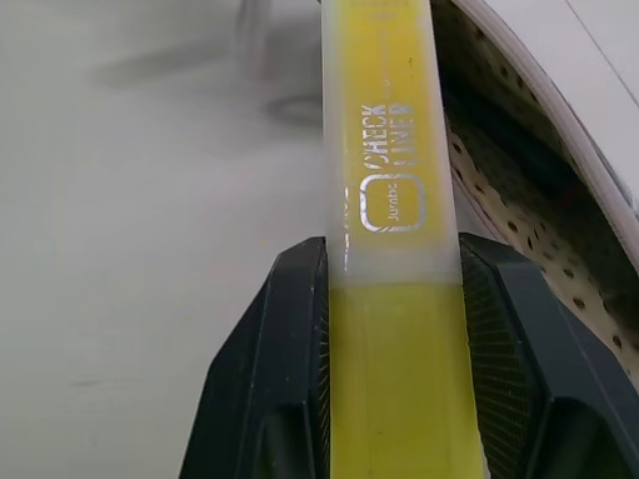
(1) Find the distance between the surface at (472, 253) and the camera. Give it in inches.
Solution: 3.3in
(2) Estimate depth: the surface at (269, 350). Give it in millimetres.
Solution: 65mm
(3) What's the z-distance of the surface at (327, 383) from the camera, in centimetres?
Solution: 7.4cm
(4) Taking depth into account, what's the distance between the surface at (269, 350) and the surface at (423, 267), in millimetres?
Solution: 35mm
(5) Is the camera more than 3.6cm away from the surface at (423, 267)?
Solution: Yes
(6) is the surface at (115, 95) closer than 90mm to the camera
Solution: No
